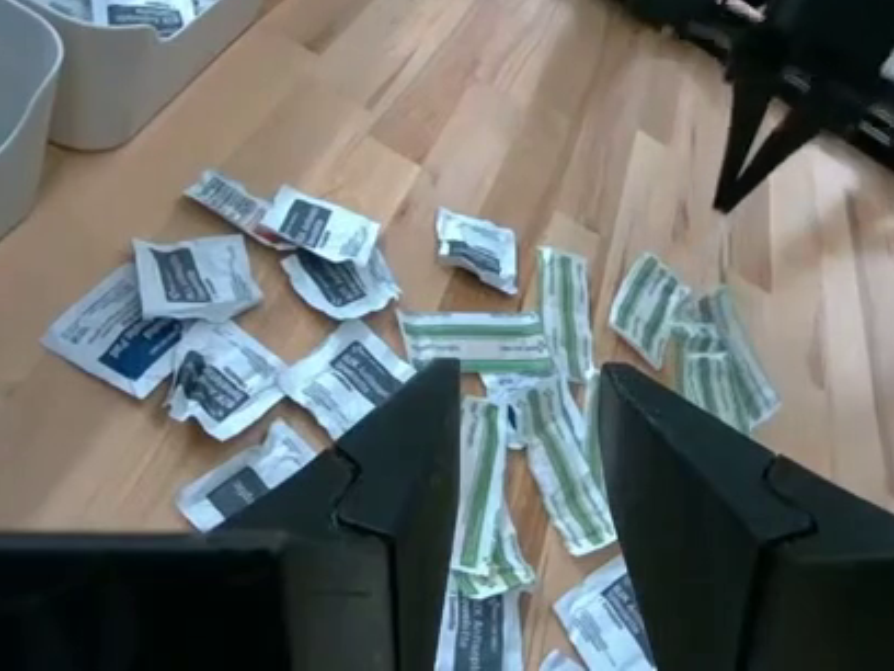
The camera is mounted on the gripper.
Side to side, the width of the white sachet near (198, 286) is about 5.0 centimetres.
